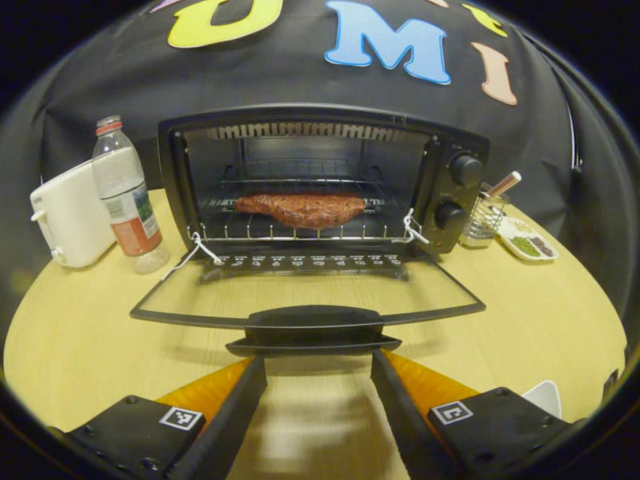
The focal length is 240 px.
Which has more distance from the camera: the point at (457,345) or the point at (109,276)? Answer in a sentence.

The point at (109,276) is more distant.

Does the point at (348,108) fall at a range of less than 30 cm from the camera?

Yep

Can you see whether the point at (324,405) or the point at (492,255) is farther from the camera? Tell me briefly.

Farther: the point at (492,255)

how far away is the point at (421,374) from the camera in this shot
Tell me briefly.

Around 9.6 cm.

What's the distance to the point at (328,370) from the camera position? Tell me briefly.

Roughly 16.6 cm from the viewpoint.

